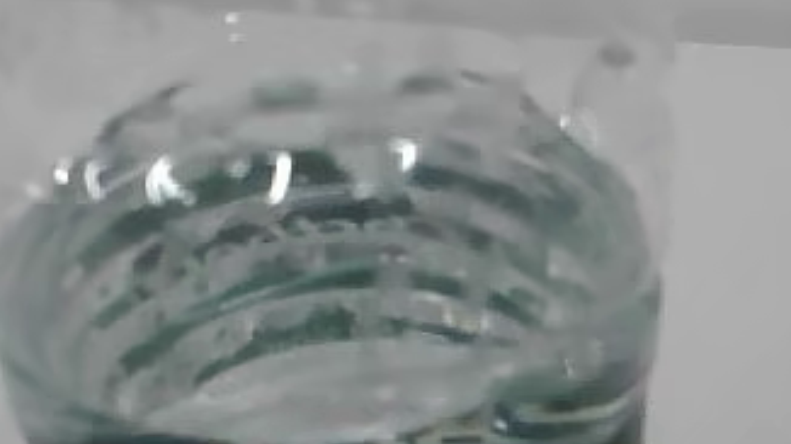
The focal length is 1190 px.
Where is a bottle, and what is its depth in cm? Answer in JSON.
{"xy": [311, 44], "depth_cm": 36.9}
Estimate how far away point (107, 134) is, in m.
0.326
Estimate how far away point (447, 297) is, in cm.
25.8
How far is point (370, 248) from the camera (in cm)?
27.5
